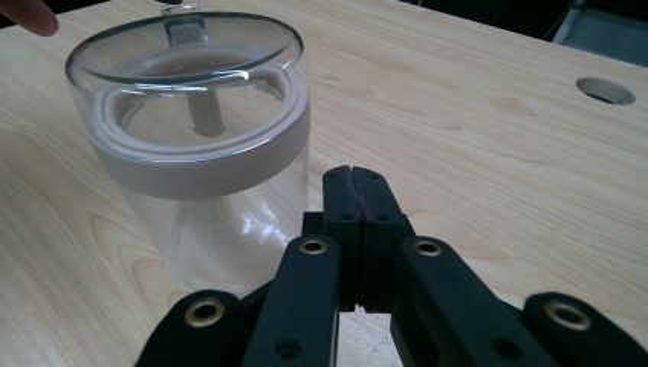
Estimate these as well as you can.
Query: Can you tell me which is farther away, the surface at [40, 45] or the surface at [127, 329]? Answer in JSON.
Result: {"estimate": "surface at [40, 45]"}
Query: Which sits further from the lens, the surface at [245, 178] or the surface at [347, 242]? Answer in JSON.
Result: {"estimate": "surface at [245, 178]"}
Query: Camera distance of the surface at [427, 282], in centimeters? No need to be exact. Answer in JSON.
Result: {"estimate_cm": 6}
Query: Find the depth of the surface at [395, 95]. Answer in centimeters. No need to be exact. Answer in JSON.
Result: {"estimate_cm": 30}
